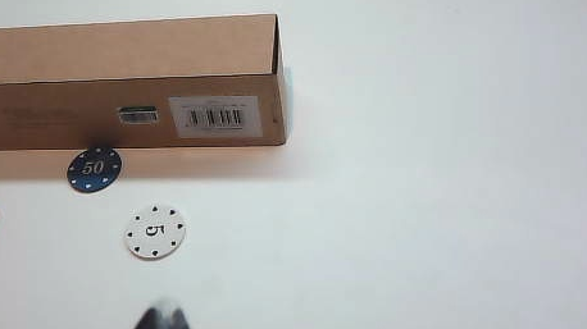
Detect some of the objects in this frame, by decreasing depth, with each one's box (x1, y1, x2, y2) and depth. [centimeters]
- blue poker chip: [67, 147, 122, 193], 41.2 cm
- white poker chip: [124, 204, 186, 260], 36.7 cm

